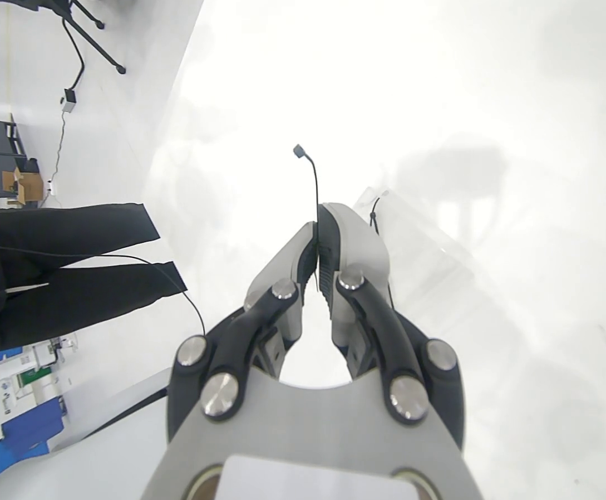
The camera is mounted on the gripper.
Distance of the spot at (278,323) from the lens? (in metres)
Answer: Approximately 0.080m
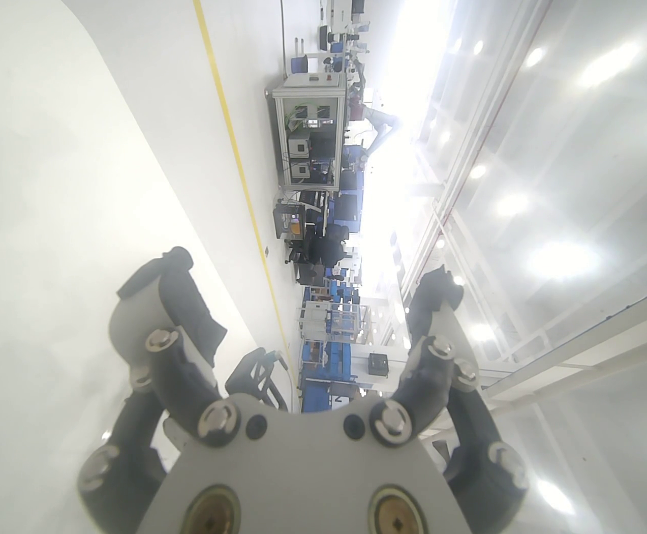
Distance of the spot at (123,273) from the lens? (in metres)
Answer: Approximately 0.299m
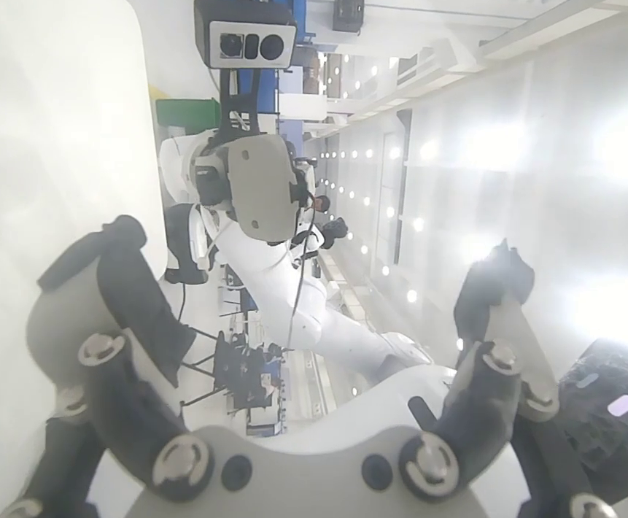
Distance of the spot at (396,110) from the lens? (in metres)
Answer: Approximately 6.060m
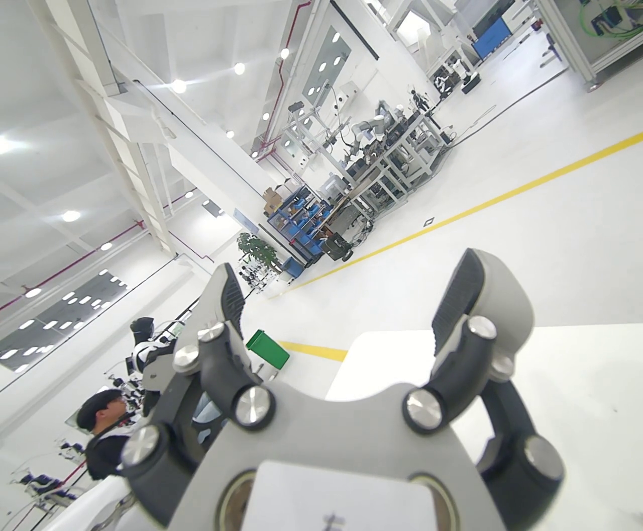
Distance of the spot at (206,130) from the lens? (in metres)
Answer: Approximately 4.891m
